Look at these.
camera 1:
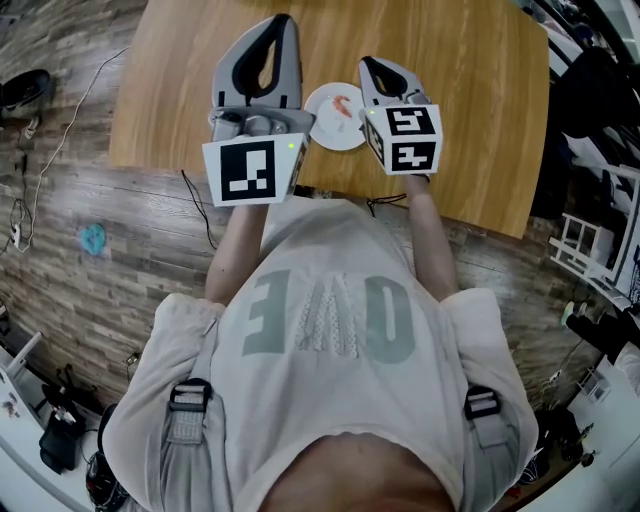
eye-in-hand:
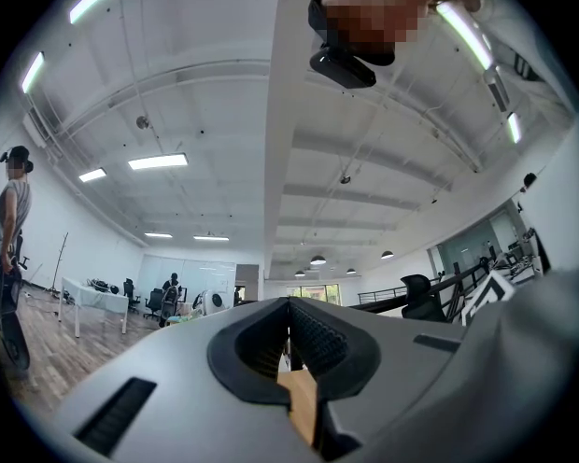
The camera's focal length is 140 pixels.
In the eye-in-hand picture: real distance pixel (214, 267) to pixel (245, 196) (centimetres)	321
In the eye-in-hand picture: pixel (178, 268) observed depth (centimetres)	466
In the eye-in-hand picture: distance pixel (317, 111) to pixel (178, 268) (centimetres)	656
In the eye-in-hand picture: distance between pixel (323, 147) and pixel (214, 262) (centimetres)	540
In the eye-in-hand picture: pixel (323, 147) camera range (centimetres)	249
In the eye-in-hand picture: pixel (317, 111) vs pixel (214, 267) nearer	pixel (317, 111)
